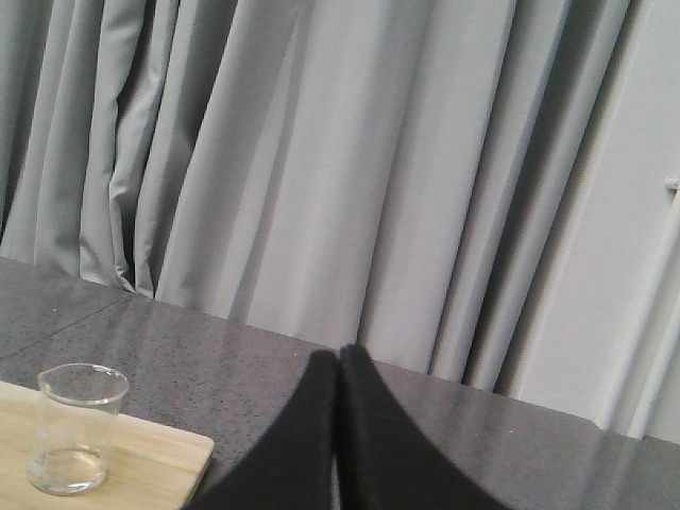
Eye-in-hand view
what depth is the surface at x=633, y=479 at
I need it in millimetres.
Roughly 591 millimetres from the viewpoint.
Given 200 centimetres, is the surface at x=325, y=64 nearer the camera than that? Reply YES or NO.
YES
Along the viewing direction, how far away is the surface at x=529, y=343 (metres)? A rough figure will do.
Somewhere near 0.75 metres.
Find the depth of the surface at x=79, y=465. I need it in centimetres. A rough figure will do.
Somewhere near 32 centimetres.
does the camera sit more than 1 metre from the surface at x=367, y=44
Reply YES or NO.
NO
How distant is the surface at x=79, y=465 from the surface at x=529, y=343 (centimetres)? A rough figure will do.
Looks like 61 centimetres.
